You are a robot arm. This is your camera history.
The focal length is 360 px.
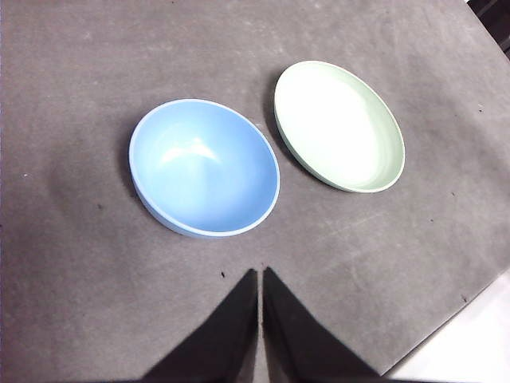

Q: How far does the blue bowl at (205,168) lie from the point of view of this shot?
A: 368 millimeters
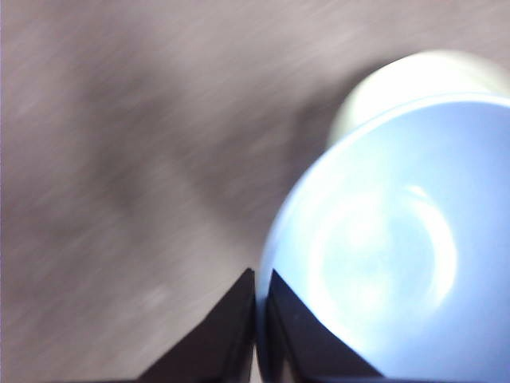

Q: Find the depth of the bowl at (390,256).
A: 166 millimeters
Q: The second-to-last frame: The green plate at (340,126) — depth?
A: 501 millimeters
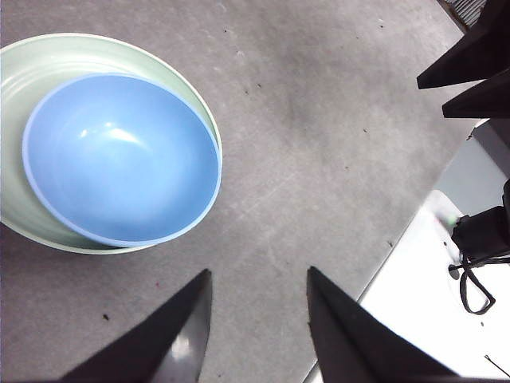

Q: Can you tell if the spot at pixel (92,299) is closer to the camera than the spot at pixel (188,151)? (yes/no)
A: yes
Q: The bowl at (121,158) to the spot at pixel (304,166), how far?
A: 204 millimeters
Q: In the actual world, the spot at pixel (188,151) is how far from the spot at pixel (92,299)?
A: 140 millimeters
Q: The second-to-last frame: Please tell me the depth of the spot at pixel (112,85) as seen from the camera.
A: 266 millimeters
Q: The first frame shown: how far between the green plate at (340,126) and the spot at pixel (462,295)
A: 270 millimeters
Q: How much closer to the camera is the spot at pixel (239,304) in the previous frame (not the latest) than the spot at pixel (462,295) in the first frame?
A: 366 millimeters
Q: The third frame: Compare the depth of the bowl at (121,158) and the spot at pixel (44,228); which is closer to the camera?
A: the spot at pixel (44,228)
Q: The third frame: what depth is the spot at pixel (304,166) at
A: 422 millimeters
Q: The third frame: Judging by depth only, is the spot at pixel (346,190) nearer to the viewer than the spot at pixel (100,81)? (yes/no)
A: no
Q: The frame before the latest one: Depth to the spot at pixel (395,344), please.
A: 163 millimeters
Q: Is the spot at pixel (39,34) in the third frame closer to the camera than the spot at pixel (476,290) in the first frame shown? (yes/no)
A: yes
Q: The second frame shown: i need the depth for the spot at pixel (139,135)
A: 262 millimeters
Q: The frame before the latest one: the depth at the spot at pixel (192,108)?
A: 275 millimeters
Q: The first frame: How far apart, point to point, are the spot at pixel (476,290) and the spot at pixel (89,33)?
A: 560 millimeters
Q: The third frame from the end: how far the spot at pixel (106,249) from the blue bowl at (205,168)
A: 121 millimeters
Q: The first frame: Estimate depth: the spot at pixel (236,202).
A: 356 millimeters
